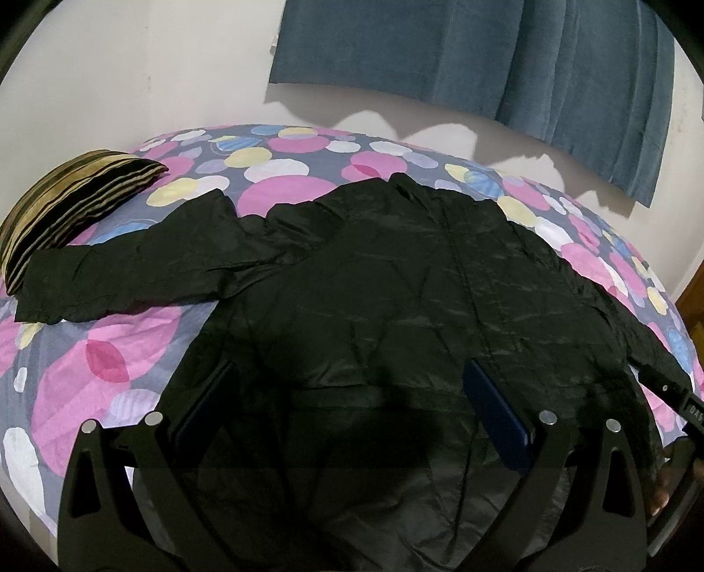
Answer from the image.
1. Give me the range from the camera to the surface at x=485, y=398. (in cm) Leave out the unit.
9.1
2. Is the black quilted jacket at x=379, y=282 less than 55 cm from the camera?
Yes.
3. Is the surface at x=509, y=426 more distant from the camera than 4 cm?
Yes.
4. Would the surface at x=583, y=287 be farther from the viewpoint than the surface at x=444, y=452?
Yes.
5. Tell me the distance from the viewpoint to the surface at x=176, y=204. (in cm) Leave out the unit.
35.8
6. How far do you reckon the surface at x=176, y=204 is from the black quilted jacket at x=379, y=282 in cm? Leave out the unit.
34.7
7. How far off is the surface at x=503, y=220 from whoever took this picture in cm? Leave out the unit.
40.2
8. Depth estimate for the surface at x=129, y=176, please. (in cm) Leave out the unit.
34.9
